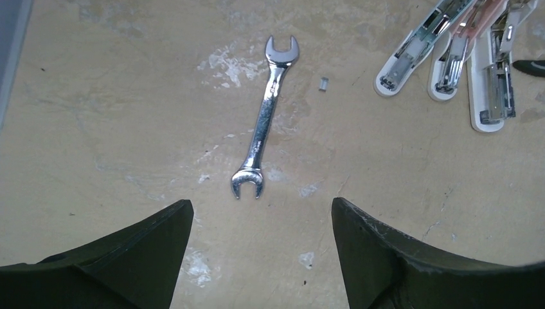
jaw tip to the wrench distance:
7 in
